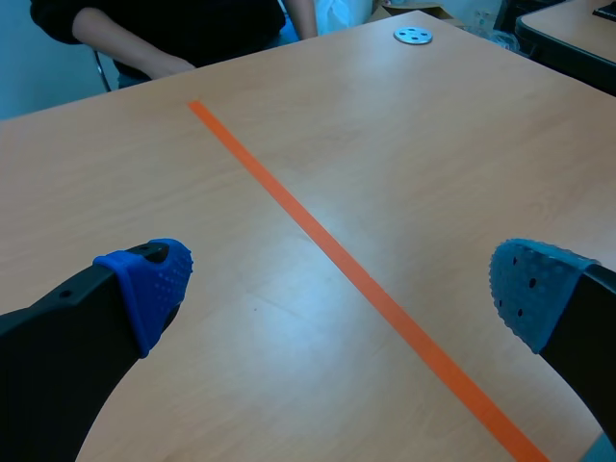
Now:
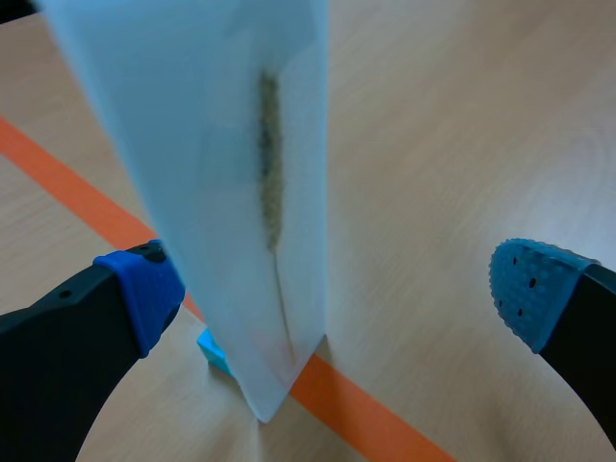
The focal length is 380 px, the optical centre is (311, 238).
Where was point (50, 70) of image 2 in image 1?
[245, 95]
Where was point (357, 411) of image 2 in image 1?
[368, 280]
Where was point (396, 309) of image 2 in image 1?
[396, 251]
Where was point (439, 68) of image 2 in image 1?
[464, 141]
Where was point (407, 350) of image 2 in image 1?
[395, 266]
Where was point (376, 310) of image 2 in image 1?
[387, 249]
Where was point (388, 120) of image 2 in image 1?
[423, 165]
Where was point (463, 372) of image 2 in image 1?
[416, 279]
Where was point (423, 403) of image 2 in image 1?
[396, 285]
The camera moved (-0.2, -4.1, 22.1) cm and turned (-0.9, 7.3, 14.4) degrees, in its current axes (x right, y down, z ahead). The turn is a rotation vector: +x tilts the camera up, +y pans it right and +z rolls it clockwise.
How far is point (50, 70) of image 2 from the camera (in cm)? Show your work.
Match in image 1: (245, 95)
Lens distortion: small
Without the rotation = (245, 95) rotated by (0.9, -7.3, -14.4) degrees = (157, 111)
Disparity in x = 157 - 50 = 107 px
Pixels from centre = 157 - 311 = -154 px
Depth = (focal length × move right - pixels from centre × move ahead) / disparity = (380 × (-0.2) - (-154) × 22.1) / 107 = (-76 - (-3403.4)) / 107 = 3327.4 / 107 = 31.1 cm
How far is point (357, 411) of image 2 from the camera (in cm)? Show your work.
Match in image 1: (368, 280)
Lens distortion: small
Without the rotation = (368, 280) rotated by (0.9, -7.3, -14.4) degrees = (327, 264)
Disparity in y = 264 - 411 = -147 px
Pixels from centre = 264 - 238 = 26 px
Depth = (focal length × move down - pixels from centre × move ahead) / disparity = (380 × (-4.1) - 26 × 22.1) / (-147) = (-1558 - 574.6) / (-147) = -2132.6 / (-147) = 14.5 cm
